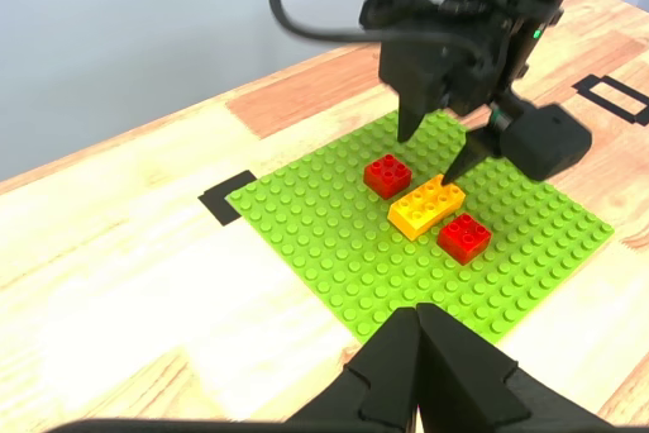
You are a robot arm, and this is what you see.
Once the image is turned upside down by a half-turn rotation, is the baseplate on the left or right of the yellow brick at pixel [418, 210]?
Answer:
Right
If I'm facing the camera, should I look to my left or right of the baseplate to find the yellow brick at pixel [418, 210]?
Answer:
Left
